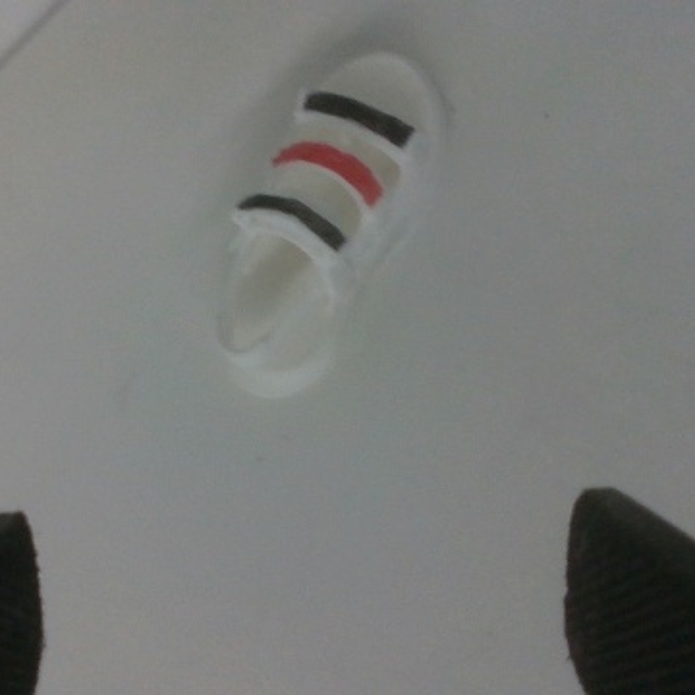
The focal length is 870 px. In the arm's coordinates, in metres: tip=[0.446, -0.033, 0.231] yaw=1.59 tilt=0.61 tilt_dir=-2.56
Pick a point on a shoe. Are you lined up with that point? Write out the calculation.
Shoe: at (315, 236)
Going straight down, the gripper lands at: (505, 490)
Gap right in the picture ≈ -0.046 m
Gap up in the picture ≈ 0.084 m
Picture right, in the arm's axes = (cos(yaw), sin(yaw)) = (cos(1.59), sin(1.59)) = (-0.019, 1.000)
Picture up, in the arm's axes = (-sin(yaw), cos(yaw)) = (-1.000, -0.019)
Move = gap right × picture right + gap up × picture up = -0.046 × (-0.019, 1.000) + 0.084 × (-1.000, -0.019) = (-0.083, -0.048) m
Target = tip + move = (0.446, -0.033) + (-0.083, -0.048) = (0.363, -0.081) m
Length of the move = √((-0.083)² + (-0.048)²) = 0.096 m
Lined up (within 0.02 m)? 0.096 ≥ 0.02, so no
